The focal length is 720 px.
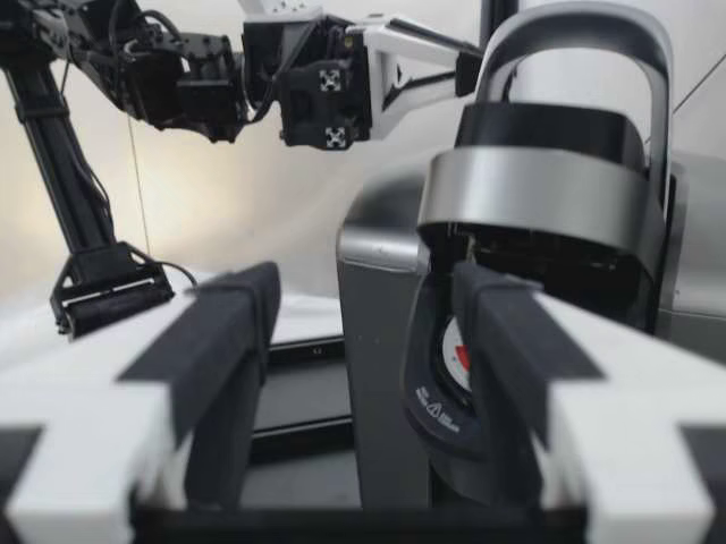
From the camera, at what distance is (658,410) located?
2.58 inches

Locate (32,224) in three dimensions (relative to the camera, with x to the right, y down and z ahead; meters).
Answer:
(-0.406, -0.072, 0.896)

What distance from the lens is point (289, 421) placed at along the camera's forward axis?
0.690 meters

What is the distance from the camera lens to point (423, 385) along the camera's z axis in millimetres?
309

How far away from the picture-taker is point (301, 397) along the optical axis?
28.68 inches

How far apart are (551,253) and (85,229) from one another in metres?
0.411

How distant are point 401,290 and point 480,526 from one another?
0.337 m

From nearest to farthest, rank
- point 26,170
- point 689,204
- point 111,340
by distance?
1. point 111,340
2. point 689,204
3. point 26,170

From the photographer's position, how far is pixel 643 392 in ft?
0.225

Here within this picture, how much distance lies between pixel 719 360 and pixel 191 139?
674mm

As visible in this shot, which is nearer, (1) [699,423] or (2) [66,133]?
(1) [699,423]

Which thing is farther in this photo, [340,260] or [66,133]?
[66,133]

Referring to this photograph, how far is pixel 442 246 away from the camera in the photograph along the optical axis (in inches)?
13.87

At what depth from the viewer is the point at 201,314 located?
93mm

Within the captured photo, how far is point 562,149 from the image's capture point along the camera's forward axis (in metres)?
0.288

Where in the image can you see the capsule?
(459,354)

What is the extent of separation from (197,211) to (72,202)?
33.0 cm

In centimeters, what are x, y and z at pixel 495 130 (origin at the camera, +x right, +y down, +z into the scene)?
(5.6, -6.3, 29.8)
